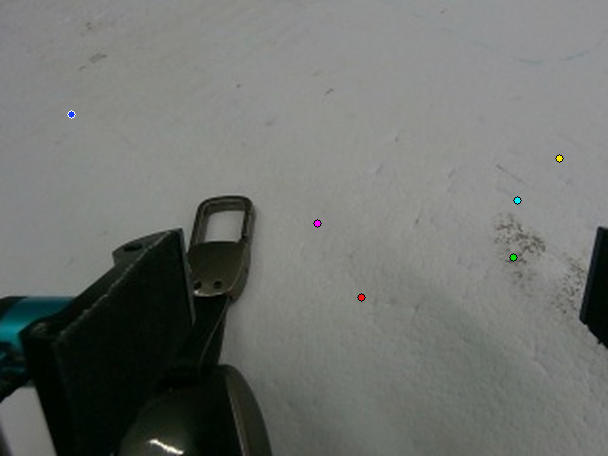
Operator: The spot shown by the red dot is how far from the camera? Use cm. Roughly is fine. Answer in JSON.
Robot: {"estimate_cm": 14}
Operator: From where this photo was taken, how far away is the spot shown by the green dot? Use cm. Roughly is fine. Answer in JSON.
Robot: {"estimate_cm": 14}
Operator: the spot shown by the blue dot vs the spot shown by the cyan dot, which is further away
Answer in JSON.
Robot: {"estimate": "spot shown by the blue dot"}
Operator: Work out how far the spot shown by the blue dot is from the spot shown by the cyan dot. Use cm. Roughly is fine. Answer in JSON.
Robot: {"estimate_cm": 20}
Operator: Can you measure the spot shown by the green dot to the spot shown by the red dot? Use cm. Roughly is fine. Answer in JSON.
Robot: {"estimate_cm": 5}
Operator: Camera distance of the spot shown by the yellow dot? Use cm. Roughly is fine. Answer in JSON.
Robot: {"estimate_cm": 16}
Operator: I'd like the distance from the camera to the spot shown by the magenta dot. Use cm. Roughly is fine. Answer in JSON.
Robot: {"estimate_cm": 15}
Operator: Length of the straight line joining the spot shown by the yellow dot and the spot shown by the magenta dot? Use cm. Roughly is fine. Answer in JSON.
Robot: {"estimate_cm": 10}
